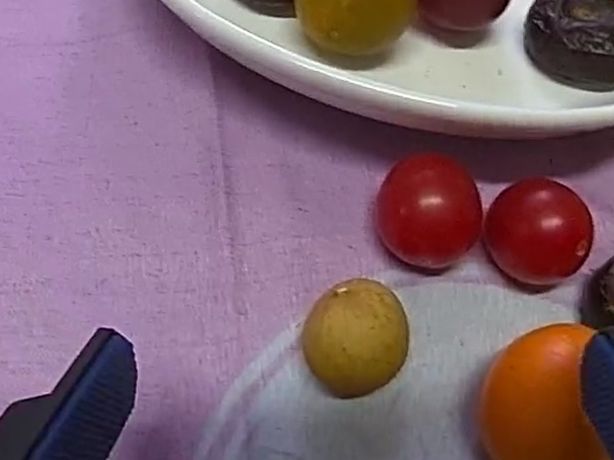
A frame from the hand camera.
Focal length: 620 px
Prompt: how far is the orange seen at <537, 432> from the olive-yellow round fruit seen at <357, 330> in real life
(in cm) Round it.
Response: 5

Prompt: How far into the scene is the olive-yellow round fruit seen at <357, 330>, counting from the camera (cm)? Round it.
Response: 13

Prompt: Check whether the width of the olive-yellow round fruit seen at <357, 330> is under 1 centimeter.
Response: No.

